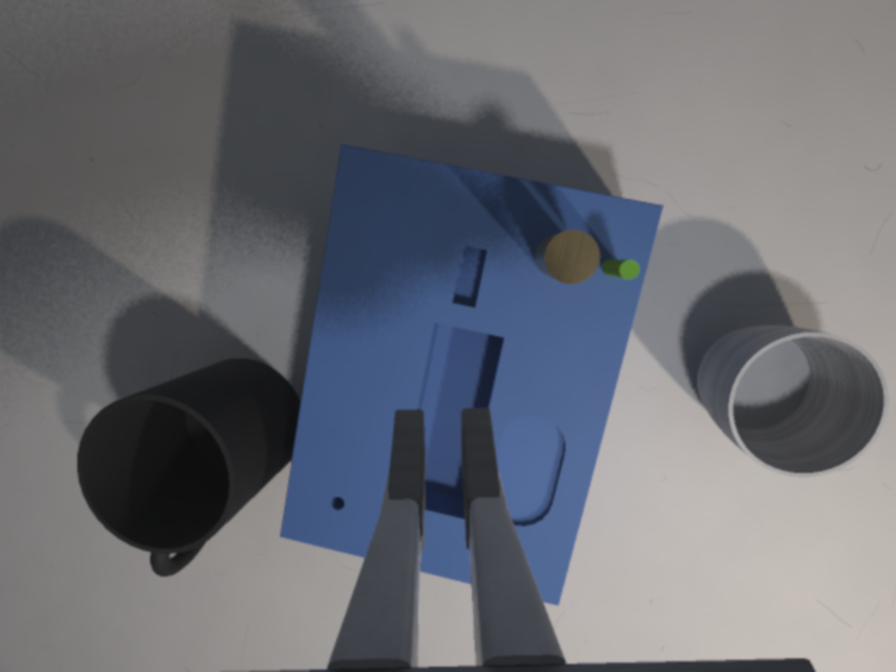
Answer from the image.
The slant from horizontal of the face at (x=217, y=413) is 90°.
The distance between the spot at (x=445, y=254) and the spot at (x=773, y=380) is 21.8cm.
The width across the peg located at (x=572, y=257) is 2.0cm.
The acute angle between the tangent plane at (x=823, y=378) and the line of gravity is 9°.
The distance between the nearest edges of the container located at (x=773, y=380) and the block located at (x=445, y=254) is 5.9cm.
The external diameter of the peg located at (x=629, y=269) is 0.8cm.
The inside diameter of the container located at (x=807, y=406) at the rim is 7.1cm.
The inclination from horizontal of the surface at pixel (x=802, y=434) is 84°.
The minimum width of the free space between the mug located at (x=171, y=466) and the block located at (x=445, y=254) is 1.9cm.
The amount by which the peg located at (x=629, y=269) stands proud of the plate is 4.0cm.
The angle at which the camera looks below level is 79°.
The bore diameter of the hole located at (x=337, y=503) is 0.8cm.
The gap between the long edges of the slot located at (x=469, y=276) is 1.2cm.
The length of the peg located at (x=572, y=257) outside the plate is 6.3cm.
